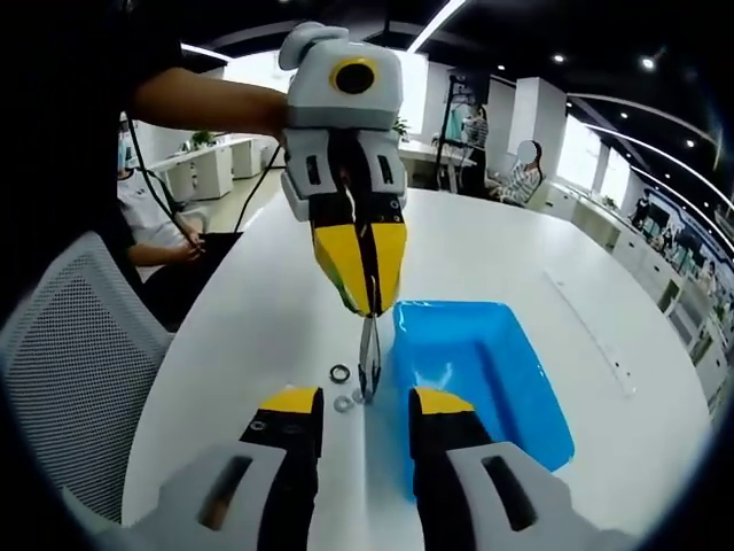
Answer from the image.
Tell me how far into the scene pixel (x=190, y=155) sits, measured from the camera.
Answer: 208.0 cm
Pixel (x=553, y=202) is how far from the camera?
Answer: 249.6 cm
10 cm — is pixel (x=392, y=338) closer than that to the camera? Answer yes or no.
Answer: no
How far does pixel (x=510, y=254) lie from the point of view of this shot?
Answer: 43.4 cm
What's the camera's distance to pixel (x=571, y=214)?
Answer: 208.1 cm
